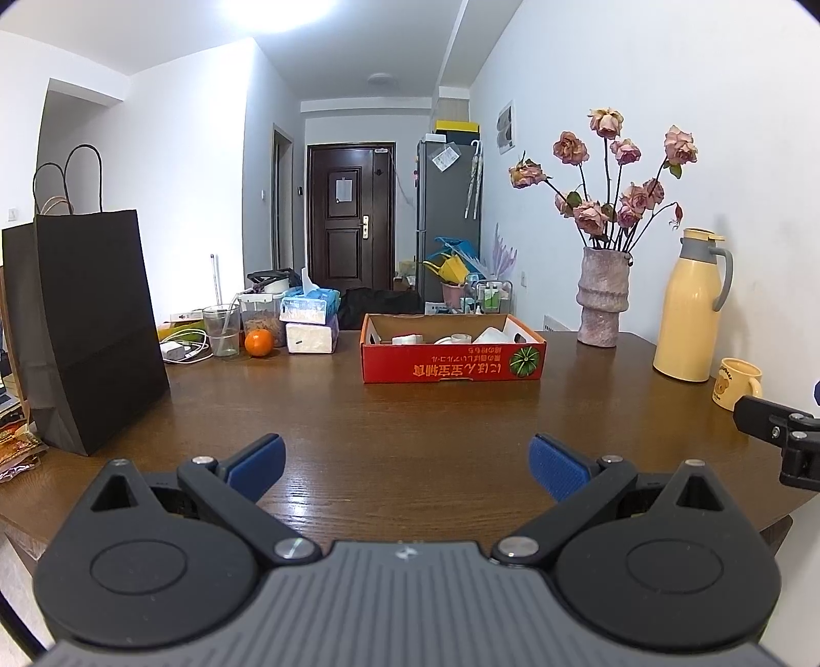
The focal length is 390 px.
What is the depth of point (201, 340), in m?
0.835
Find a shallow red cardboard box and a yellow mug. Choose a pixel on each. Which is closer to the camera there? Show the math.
Shallow red cardboard box: pixel (385, 362), depth ≈ 64.7 cm
Yellow mug: pixel (733, 385), depth ≈ 50.2 cm
Depths: 50.2 < 64.7
Closer to the camera: yellow mug
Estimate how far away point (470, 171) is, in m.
3.149
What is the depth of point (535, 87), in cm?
173.2
